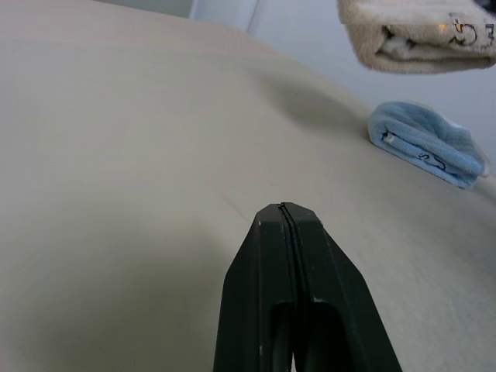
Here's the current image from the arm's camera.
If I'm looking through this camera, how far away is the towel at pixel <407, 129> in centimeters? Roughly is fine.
44 centimeters
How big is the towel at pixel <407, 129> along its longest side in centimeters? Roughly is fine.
18 centimeters
